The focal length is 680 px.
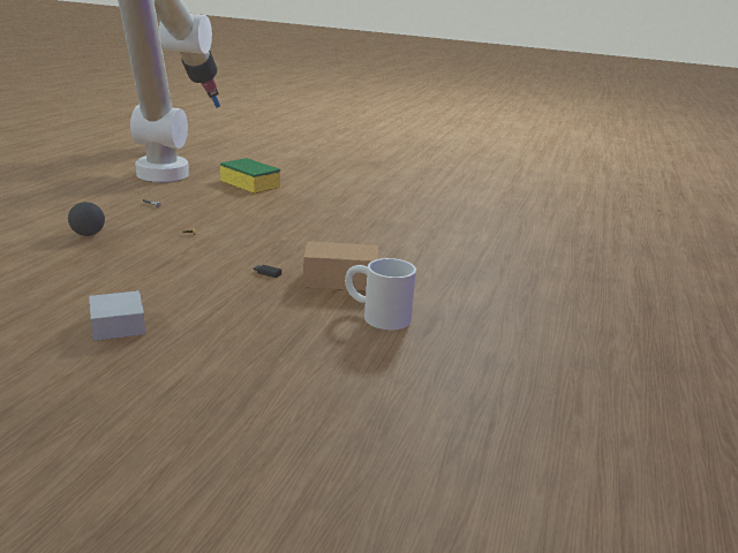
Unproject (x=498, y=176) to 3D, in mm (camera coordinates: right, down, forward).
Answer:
(318, -245, 1657)

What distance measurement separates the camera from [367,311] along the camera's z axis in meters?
0.920

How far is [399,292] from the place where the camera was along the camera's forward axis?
88.9 centimetres

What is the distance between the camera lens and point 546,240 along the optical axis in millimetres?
1267

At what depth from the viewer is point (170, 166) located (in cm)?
143.3

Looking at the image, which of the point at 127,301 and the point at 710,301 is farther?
the point at 710,301

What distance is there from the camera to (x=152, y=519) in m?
0.580

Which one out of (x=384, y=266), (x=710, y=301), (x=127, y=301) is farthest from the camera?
(x=710, y=301)

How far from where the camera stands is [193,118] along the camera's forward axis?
2.044 metres

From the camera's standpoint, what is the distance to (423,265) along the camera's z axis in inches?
44.07

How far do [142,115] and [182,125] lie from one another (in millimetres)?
83

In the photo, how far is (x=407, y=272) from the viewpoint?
93.1cm

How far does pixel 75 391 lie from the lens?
0.742m

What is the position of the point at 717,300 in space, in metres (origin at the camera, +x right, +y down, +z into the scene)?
(0.553, 0.037, 1.064)

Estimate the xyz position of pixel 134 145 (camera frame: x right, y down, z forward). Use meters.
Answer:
(-0.585, -0.327, 1.705)

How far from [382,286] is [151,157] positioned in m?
0.775

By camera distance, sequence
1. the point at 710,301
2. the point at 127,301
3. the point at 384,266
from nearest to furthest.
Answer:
the point at 127,301
the point at 384,266
the point at 710,301

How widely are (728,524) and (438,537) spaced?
0.269 metres

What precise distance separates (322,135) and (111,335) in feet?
3.984

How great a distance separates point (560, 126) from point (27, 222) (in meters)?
1.732

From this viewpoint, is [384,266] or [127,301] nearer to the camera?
[127,301]

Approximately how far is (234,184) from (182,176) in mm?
116

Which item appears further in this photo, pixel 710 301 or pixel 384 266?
pixel 710 301
